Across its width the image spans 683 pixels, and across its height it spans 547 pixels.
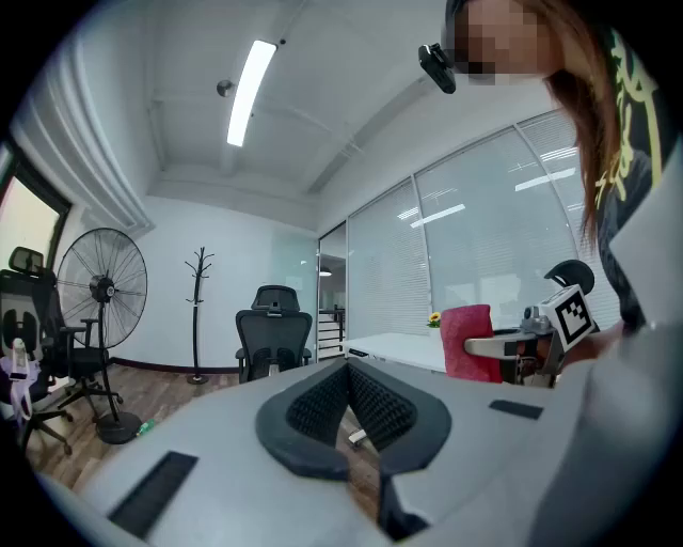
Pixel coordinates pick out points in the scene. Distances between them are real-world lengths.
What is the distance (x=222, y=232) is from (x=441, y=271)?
2.83 metres

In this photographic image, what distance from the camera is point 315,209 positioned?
125.22 inches

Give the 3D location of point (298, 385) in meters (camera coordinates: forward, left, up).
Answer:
(0.072, 0.022, -0.057)

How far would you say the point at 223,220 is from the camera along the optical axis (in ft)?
6.93

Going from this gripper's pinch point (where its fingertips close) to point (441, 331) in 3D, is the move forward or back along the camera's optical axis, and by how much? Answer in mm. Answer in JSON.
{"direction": "forward", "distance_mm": 126}

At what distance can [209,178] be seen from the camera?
2.04 meters

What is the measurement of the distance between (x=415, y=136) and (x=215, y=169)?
3184 millimetres

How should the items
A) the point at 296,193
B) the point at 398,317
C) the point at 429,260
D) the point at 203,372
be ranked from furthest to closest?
the point at 296,193, the point at 203,372, the point at 398,317, the point at 429,260

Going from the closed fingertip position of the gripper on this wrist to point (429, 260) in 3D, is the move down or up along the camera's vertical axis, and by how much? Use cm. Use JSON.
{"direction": "up", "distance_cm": 18.1}

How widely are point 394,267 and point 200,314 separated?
2.56 metres

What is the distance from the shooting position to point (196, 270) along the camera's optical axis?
1731mm

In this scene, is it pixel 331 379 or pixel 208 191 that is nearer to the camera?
pixel 331 379

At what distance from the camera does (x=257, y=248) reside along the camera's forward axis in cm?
236.6

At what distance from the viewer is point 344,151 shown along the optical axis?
7.110ft

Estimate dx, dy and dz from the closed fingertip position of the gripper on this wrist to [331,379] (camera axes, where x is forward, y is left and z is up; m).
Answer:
(-0.025, 0.014, -0.008)

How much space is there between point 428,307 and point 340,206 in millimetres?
2000

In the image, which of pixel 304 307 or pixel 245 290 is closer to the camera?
pixel 245 290

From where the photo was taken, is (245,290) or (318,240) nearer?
(245,290)

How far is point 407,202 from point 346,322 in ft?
5.22

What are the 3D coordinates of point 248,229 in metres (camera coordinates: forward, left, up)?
(2.325, 1.500, 0.739)

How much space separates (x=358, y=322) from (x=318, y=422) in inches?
74.95

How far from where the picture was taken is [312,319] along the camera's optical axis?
1.13 m

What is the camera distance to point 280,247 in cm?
258.5

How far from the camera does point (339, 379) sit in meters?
0.09

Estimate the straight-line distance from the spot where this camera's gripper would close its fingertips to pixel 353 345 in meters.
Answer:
0.98

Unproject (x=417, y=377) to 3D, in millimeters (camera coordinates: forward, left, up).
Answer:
(76, -43, -57)

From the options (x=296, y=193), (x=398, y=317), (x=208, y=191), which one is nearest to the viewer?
(x=398, y=317)
